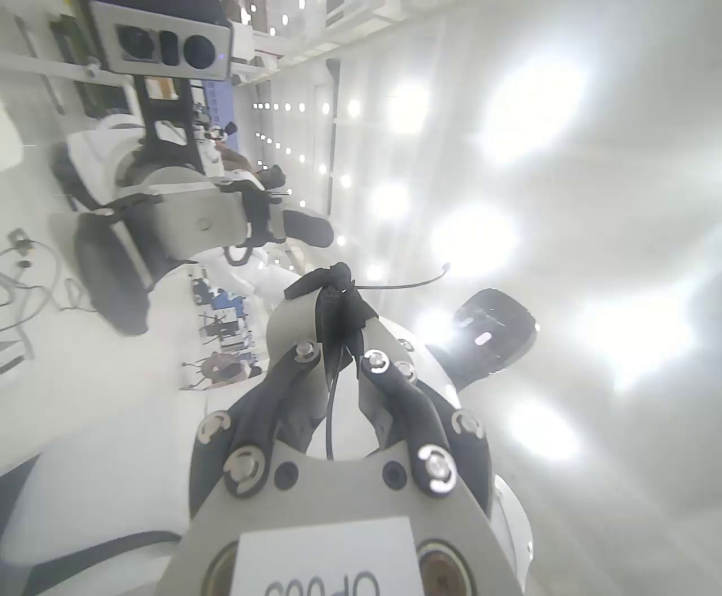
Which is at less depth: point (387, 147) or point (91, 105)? point (91, 105)
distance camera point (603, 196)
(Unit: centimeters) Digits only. 236
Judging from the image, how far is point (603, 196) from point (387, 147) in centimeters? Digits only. 313
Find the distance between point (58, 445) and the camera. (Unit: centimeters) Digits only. 34
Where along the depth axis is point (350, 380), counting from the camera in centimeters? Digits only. 42
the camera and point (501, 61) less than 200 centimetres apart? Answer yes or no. No
